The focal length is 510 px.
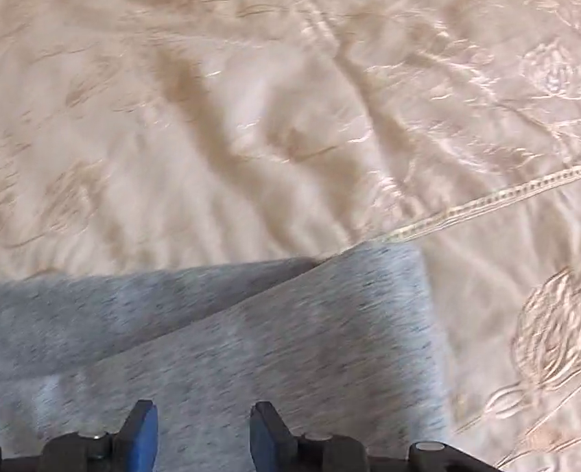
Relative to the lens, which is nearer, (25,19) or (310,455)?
(310,455)

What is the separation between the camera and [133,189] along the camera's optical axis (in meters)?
0.297

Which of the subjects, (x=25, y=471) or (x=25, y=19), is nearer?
(x=25, y=471)

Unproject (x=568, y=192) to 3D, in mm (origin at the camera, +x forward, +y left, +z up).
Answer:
(248, -152, 27)

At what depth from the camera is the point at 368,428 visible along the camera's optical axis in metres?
0.194

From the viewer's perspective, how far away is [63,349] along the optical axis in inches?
9.40

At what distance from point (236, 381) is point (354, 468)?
0.143m

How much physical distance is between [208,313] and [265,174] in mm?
89

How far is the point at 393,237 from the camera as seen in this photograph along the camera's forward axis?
9.90 inches

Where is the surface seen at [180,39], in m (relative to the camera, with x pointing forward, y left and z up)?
(0.384, 0.082, 0.160)

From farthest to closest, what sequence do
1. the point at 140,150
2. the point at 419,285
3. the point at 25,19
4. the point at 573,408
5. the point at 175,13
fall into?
1. the point at 25,19
2. the point at 175,13
3. the point at 140,150
4. the point at 419,285
5. the point at 573,408

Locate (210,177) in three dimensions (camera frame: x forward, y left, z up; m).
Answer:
(0.291, 0.045, 0.034)

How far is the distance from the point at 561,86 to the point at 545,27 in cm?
7.1

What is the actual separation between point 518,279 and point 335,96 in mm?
160

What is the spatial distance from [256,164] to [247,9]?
18.3 centimetres

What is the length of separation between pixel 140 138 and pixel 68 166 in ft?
0.178

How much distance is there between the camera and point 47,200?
0.307 meters

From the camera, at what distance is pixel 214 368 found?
22.3cm

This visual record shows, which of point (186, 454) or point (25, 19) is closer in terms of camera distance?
point (186, 454)

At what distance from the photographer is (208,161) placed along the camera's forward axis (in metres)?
0.298

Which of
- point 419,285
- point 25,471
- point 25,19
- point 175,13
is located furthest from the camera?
point 25,19

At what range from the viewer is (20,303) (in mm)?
255

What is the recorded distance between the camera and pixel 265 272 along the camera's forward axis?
24.1 cm
